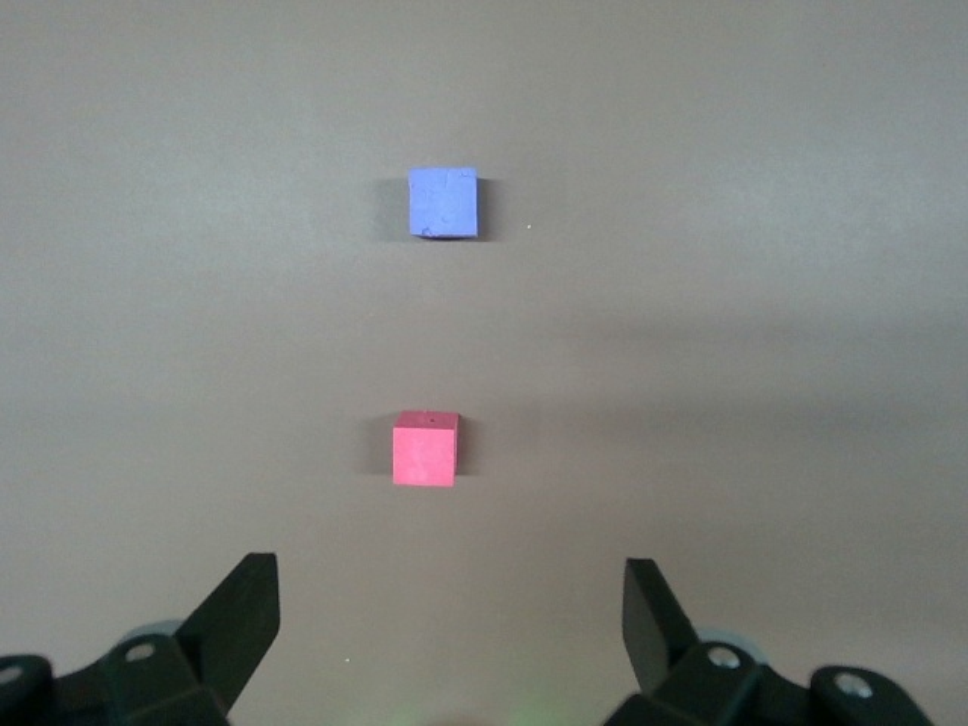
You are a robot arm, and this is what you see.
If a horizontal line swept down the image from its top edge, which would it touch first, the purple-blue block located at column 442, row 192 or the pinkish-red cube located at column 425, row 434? the purple-blue block
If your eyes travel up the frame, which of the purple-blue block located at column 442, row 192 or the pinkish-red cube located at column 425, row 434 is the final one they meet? the purple-blue block
